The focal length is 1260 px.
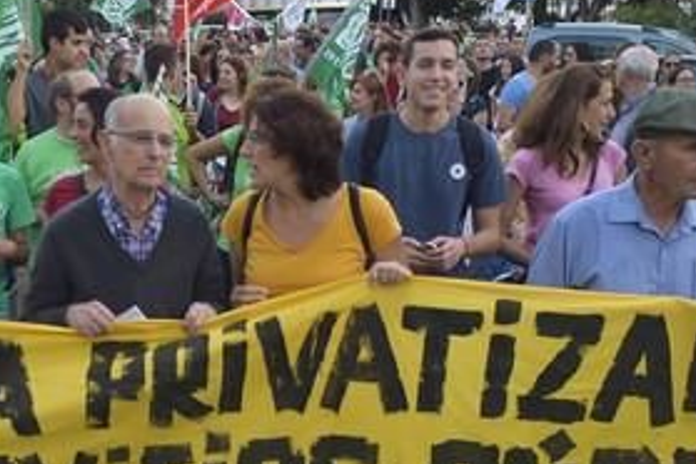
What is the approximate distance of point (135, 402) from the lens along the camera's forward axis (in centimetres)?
324

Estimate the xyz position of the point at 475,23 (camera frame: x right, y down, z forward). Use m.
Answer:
(5.54, -9.15, 57.70)

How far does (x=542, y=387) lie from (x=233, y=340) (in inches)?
32.4

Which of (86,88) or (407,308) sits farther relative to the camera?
(86,88)

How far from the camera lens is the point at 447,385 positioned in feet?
10.9

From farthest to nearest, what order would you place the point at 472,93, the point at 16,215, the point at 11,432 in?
the point at 472,93 → the point at 16,215 → the point at 11,432

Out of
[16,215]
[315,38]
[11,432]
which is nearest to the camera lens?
[11,432]

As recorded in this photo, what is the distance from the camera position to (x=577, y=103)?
5.01 meters

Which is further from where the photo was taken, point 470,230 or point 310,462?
point 470,230

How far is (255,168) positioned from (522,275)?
2036mm

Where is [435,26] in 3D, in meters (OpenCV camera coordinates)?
(0.32, -0.77, 4.88)

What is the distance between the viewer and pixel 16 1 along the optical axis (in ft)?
24.4

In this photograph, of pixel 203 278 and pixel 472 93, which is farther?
pixel 472 93

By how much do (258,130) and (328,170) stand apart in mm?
228

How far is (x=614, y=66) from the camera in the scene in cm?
853

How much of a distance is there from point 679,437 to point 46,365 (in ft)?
5.48

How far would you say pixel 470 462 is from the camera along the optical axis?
131 inches

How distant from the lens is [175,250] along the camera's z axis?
3482 mm

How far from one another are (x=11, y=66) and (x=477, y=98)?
25.3 feet

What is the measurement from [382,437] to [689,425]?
0.80 meters

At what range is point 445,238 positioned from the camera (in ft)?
14.0

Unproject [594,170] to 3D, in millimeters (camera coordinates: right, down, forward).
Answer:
(973, -235, 5165)

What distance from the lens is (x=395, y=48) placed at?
11260 mm
